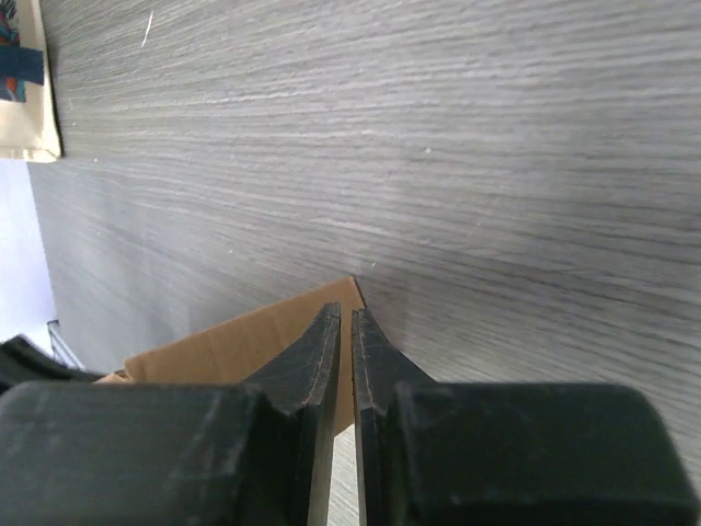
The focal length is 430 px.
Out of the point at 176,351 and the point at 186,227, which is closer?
the point at 176,351

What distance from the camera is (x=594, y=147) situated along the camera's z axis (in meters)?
0.108

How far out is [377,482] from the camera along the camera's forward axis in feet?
0.214

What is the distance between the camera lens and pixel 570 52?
0.107 meters

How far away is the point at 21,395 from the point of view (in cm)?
3.4

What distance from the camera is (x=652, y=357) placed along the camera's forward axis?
0.108 meters

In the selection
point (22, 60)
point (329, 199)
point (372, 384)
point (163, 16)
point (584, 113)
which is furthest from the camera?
point (22, 60)

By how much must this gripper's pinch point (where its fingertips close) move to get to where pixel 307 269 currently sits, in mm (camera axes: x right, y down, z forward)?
(-18, -15, 49)

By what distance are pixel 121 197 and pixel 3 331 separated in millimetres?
485

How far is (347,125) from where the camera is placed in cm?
16.3

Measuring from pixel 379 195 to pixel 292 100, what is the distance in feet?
0.198

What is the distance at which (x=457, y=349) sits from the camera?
5.89 inches

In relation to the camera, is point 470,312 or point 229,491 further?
point 470,312

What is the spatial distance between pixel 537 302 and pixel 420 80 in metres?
0.079

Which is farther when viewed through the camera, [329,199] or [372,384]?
[329,199]

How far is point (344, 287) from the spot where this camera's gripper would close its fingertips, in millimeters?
26

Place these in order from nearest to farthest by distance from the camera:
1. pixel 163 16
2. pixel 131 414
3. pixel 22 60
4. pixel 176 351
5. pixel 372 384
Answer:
1. pixel 131 414
2. pixel 372 384
3. pixel 176 351
4. pixel 163 16
5. pixel 22 60

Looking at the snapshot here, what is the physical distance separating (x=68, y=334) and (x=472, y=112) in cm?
65.7

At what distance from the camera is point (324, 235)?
18.5 centimetres

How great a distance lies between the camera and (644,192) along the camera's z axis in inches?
4.04

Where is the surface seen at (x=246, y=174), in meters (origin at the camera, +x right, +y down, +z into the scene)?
(-0.053, -0.044, 0.216)

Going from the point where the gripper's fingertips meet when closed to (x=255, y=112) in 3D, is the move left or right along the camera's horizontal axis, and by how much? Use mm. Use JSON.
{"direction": "left", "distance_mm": 43}

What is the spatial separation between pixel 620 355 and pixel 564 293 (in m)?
0.021

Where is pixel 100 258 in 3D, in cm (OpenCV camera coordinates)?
(-24.9, -0.4, 42.1)

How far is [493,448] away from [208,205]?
242 millimetres

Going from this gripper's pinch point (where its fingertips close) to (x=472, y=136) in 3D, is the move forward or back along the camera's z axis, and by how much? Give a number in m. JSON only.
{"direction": "back", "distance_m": 0.019}

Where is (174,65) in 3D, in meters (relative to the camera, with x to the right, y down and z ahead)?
(-0.102, -0.114, 0.245)
